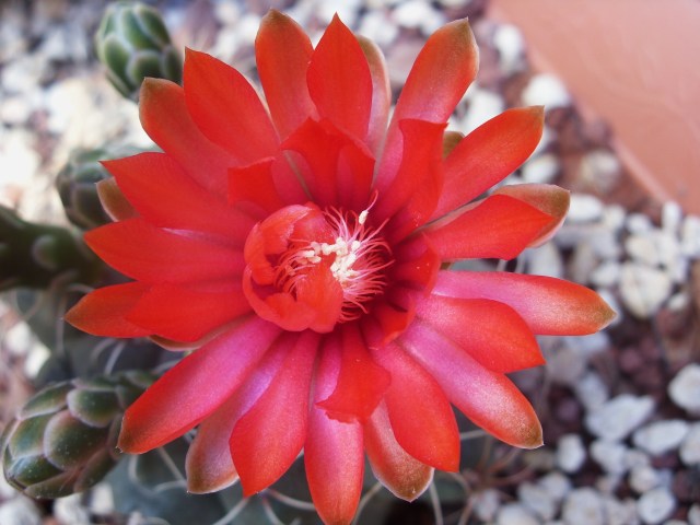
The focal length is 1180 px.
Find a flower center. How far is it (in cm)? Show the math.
Position in the image: (315, 267)
Endpoints: (244, 278), (391, 255)
Size in the image = √((391 − 244)² + (278 − 255)²) = 149 px
Real size ≈ 1.4 cm
Depth = focal length × real size ÷ size in the image = 1180 × 1.4 ÷ 149 = 11.1 cm
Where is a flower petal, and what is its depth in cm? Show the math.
Position in the image: (534, 300)
Endpoints: (438, 276), (613, 317)
Size in the image = √((613 − 438)² + (317 − 276)²) = 180 px
Real size ≈ 1.6 cm
Depth = focal length × real size ÷ size in the image = 1180 × 1.6 ÷ 180 = 10.5 cm
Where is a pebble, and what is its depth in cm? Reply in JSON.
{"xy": [619, 417], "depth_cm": 15.0}
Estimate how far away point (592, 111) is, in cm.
16.5
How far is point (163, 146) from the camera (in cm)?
10.6
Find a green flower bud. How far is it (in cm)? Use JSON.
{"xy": [85, 185], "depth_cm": 12.5}
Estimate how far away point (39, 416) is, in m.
0.11
